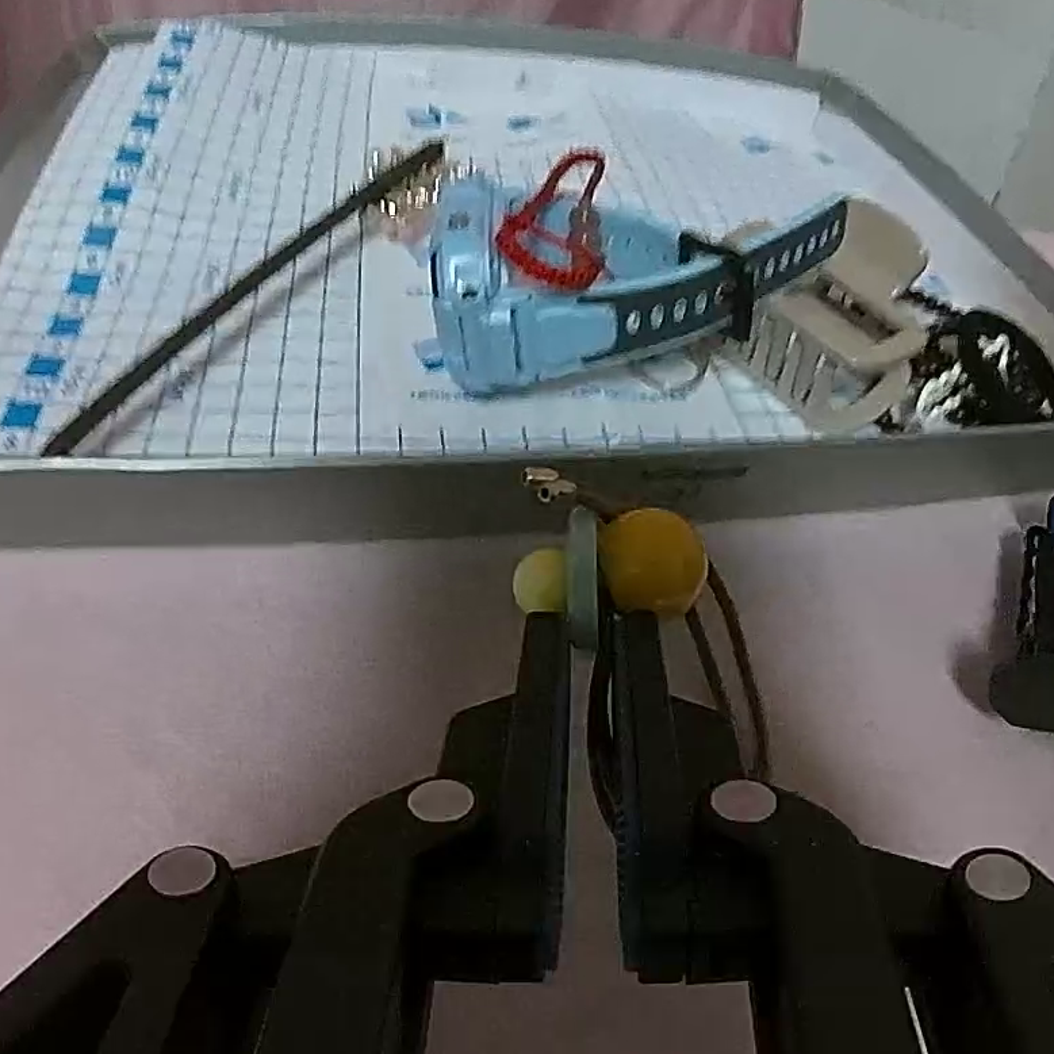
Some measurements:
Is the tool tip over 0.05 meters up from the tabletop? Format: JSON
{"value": false}
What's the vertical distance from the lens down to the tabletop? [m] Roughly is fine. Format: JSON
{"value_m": 0.14}
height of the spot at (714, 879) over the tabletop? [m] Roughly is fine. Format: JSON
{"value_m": 0.06}
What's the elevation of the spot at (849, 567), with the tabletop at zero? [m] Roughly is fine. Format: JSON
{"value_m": 0.00}
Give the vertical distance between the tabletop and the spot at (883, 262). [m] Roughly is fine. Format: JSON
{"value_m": 0.04}
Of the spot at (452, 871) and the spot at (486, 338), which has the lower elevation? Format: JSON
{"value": "spot at (486, 338)"}
